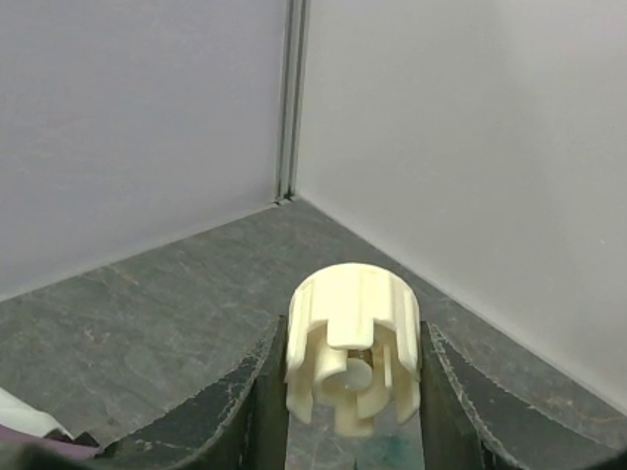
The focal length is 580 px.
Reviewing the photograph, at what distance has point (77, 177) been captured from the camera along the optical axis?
35.42 inches

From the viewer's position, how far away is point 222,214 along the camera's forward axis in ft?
3.690

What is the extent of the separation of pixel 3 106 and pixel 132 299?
0.994ft

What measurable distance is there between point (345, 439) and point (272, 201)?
61.9 cm

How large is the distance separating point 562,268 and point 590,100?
0.764ft

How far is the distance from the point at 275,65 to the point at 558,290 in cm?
62.0

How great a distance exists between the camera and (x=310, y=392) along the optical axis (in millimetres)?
127

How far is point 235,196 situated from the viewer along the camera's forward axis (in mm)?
1132

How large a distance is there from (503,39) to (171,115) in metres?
0.525

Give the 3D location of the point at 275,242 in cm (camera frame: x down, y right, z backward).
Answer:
(1.3, -6.5, -100.8)

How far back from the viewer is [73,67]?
0.821 m

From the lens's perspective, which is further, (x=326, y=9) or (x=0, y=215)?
(x=326, y=9)

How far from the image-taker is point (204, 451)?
0.236 ft

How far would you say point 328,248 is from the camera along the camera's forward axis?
1004 millimetres

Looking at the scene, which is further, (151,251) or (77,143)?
(151,251)

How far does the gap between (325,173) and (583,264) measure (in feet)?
1.682

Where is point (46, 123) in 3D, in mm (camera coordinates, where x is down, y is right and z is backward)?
(-154, -367, -832)

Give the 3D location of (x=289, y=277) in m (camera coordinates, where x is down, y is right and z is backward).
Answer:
(0.069, -0.036, -0.926)

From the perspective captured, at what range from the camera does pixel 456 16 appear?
792 mm

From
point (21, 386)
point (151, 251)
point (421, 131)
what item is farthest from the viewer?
point (151, 251)

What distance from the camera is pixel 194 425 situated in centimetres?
8.4

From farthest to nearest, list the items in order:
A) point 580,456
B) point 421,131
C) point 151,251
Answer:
point 151,251 → point 421,131 → point 580,456

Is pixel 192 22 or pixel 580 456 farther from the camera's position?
pixel 192 22
